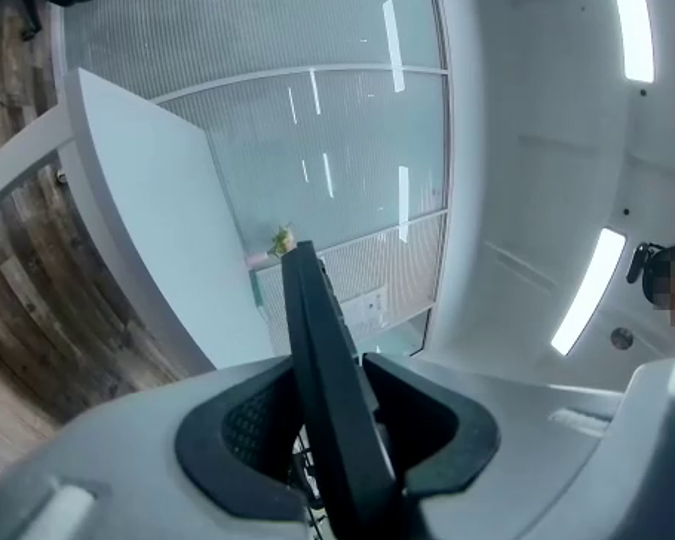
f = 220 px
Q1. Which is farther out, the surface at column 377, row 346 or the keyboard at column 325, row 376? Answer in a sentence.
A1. The more distant is the surface at column 377, row 346.

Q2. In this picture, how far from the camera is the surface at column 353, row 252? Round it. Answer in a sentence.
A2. It's about 105 centimeters away.

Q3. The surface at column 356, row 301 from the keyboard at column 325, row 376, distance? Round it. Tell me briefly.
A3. approx 115 centimeters

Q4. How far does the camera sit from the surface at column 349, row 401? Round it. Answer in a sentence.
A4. The surface at column 349, row 401 sits about 7 centimeters away.

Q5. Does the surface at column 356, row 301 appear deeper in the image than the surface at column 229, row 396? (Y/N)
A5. Y.

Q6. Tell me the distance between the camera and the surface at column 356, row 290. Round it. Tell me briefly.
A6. 117 centimeters, roughly.

